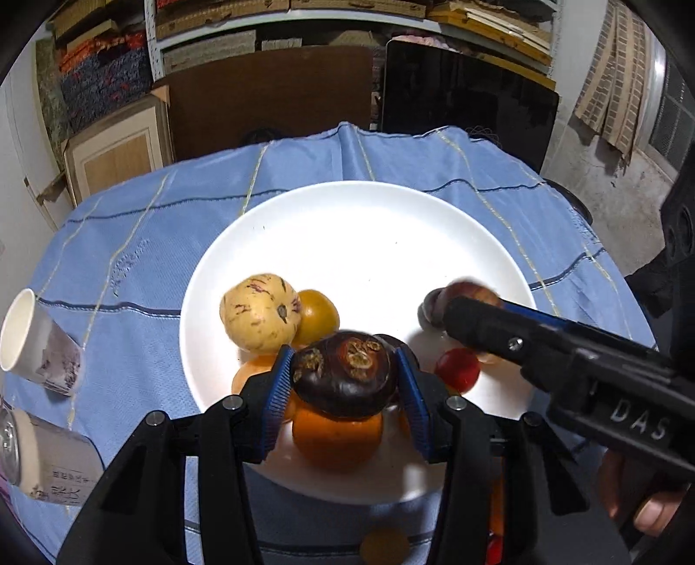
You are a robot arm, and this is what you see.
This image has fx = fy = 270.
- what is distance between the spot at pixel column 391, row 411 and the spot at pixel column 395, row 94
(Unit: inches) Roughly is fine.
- 43 in.
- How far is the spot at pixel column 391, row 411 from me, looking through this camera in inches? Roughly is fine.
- 6 in.
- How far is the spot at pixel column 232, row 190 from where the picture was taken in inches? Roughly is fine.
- 12 in.
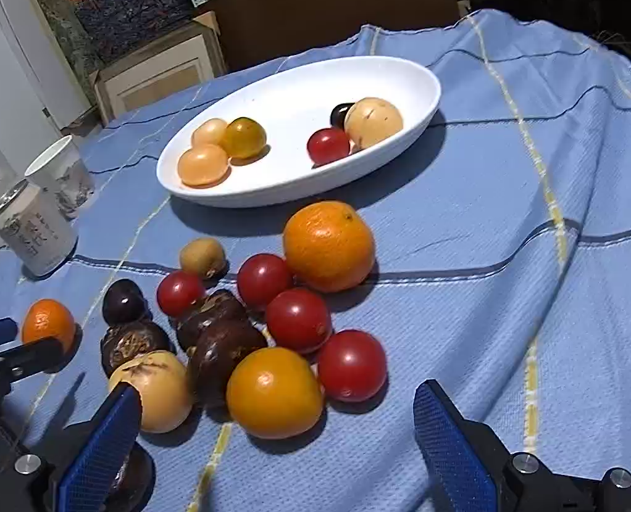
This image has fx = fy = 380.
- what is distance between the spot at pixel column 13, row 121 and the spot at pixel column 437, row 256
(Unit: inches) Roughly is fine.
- 63 in.
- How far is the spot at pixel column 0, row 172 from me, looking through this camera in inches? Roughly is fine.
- 42 in.
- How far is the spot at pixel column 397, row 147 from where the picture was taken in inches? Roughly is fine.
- 9 in.
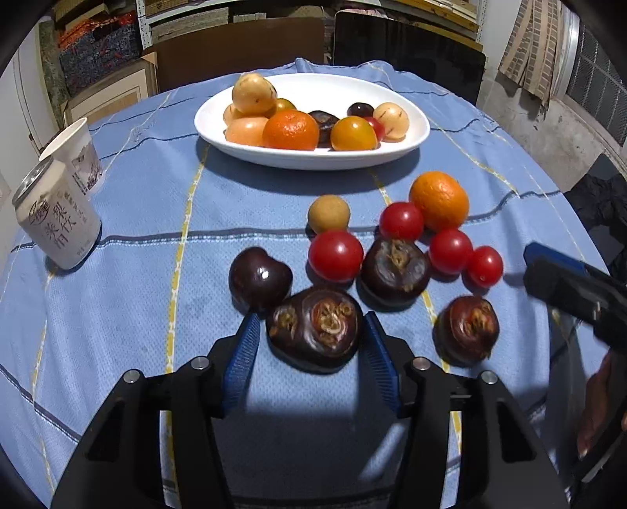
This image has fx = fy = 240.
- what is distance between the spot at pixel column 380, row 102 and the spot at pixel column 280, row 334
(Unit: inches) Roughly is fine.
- 12 in.
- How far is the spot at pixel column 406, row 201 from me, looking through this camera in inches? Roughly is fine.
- 7 in.
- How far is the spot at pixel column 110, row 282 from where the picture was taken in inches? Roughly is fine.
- 5 in.
